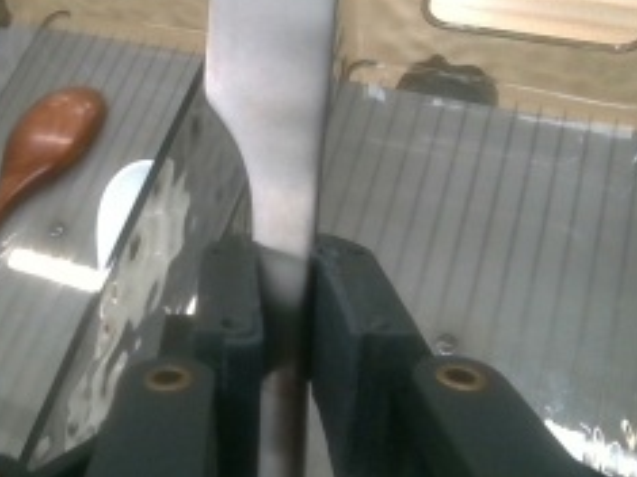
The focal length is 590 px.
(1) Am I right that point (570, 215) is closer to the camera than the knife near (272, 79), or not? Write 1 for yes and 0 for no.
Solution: 0
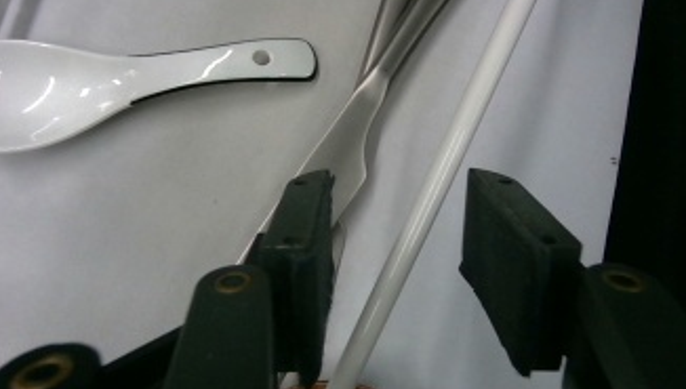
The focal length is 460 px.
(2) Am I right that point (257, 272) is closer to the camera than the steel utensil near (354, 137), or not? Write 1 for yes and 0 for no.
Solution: 1
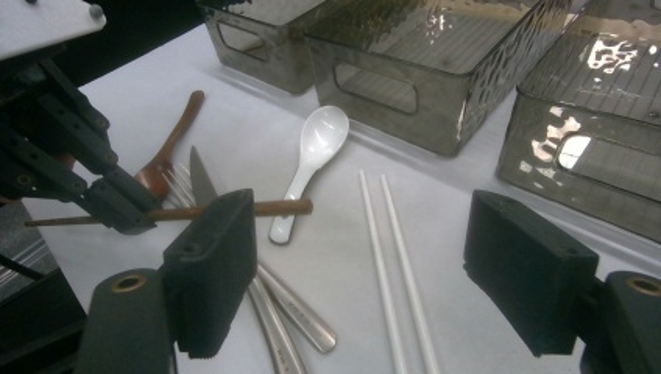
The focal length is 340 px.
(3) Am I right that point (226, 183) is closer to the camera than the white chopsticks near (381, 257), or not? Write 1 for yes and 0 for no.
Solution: 0
